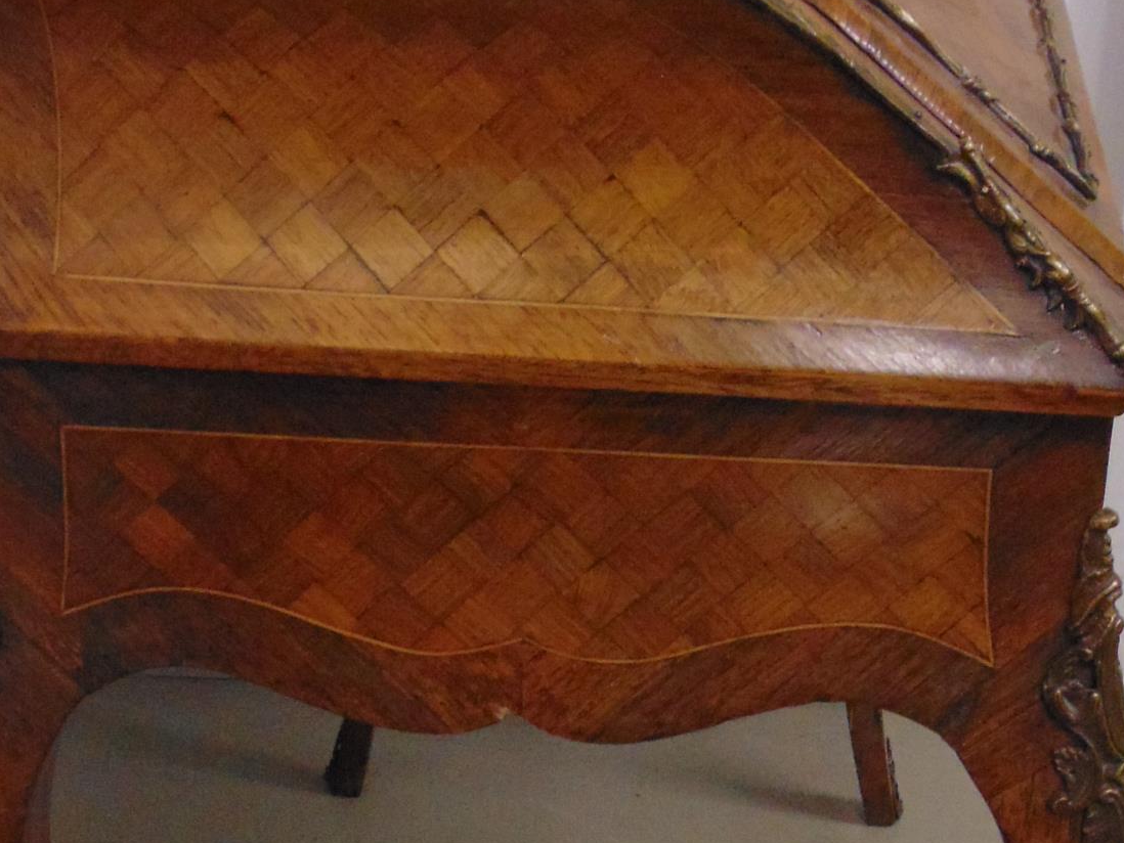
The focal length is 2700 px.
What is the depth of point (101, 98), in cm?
108.7
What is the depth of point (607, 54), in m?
1.076
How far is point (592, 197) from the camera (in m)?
1.091
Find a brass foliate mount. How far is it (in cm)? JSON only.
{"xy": [1105, 762], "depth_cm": 117.9}
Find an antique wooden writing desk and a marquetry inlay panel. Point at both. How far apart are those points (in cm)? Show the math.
Antique wooden writing desk: at (492, 222), depth ≈ 109.2 cm
Marquetry inlay panel: at (439, 130), depth ≈ 108.9 cm
Gap in the image plane ≈ 4.3 cm
Depth gap = 109.2 − 108.9 = 0.3 cm
Distance = √(gap in the image plane² + depth gap²) = √(4.3² + 0.3²) = 4.3 cm
